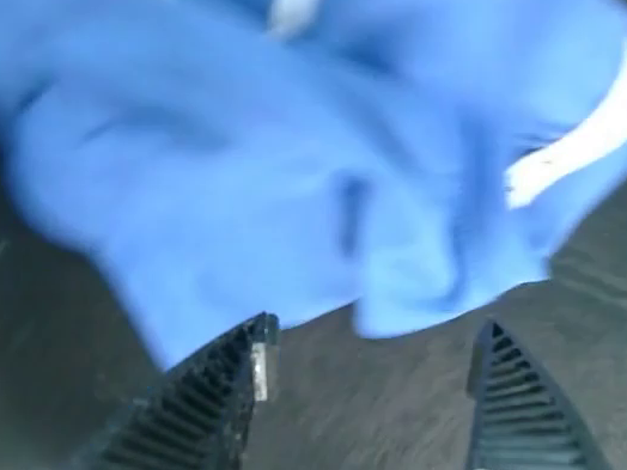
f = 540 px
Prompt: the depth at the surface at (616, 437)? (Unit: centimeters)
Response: About 22.5 cm from the camera.

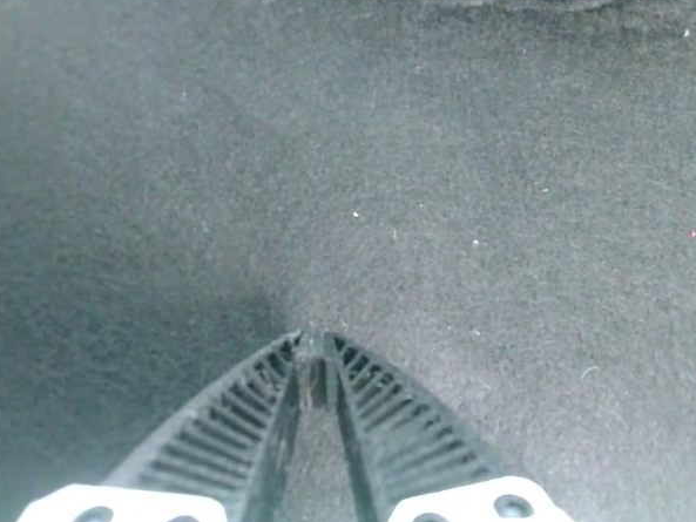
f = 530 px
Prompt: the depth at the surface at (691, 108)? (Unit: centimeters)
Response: About 15.4 cm from the camera.

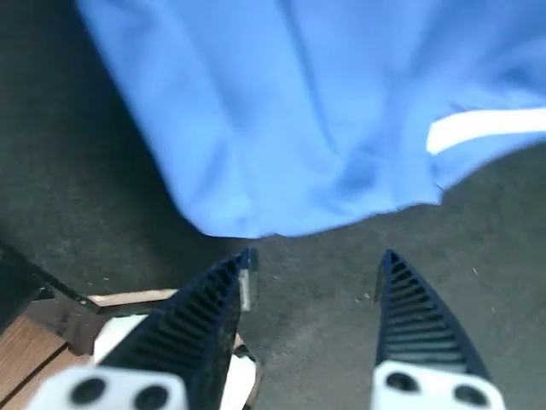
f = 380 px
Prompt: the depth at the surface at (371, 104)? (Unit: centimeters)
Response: About 16.5 cm from the camera.

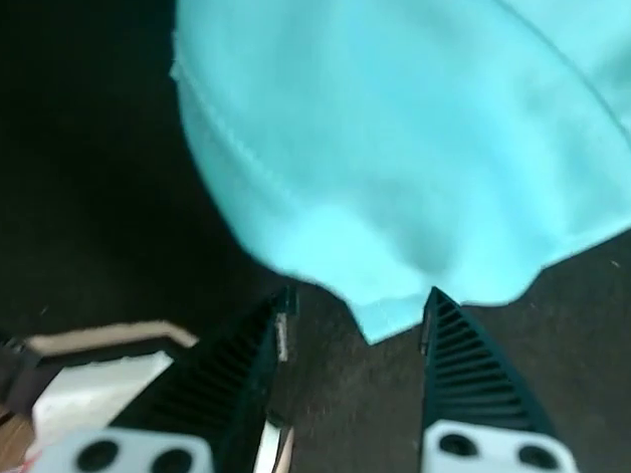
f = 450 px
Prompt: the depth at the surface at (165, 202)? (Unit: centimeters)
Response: About 15.6 cm from the camera.

